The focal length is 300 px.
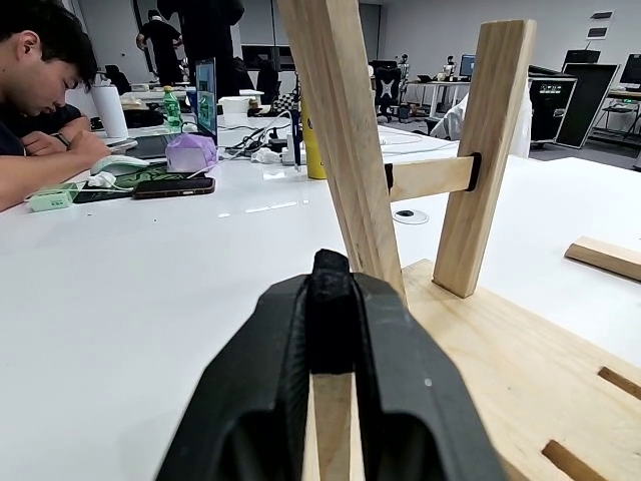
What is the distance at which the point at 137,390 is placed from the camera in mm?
225

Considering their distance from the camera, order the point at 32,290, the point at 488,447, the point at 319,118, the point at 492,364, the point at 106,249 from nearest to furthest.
the point at 488,447, the point at 319,118, the point at 492,364, the point at 32,290, the point at 106,249

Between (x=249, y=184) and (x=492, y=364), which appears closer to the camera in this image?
(x=492, y=364)

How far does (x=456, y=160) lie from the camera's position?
225mm

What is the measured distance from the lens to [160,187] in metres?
0.602

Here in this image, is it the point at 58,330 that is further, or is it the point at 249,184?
the point at 249,184

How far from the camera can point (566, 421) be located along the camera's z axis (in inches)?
7.05

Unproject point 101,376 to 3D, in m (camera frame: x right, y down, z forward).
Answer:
(-0.175, 0.088, 0.235)

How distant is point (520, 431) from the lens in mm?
174

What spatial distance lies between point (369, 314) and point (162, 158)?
0.933 m

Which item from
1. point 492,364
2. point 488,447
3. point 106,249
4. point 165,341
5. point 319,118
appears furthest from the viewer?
point 106,249

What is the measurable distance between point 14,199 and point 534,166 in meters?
1.087

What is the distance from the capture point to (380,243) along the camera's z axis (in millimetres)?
180

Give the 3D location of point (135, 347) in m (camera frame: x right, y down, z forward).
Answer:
(-0.164, 0.073, 0.261)

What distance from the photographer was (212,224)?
47.6 centimetres

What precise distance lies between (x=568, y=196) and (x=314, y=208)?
46.5 cm

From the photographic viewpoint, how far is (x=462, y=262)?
0.869ft

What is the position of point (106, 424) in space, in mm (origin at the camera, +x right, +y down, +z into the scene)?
(-148, 108, 203)

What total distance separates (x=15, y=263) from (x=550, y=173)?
96.4 cm

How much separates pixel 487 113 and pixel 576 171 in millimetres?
653

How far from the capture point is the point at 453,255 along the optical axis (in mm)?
270

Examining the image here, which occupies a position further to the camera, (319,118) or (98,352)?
(98,352)

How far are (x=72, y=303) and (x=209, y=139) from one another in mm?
591
